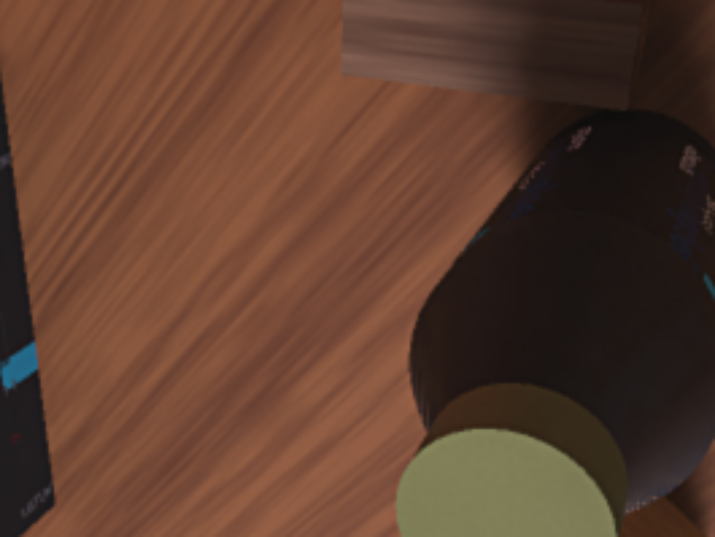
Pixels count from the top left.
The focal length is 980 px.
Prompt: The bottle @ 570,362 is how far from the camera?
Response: Approximately 13.9 centimetres.

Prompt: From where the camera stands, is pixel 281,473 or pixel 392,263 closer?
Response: Going with pixel 392,263.

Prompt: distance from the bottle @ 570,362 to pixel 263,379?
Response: Straight line: 18.1 centimetres.

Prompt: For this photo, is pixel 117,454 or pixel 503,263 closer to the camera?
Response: It looks like pixel 503,263 is nearer.

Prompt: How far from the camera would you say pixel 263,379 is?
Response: Approximately 30.8 centimetres.

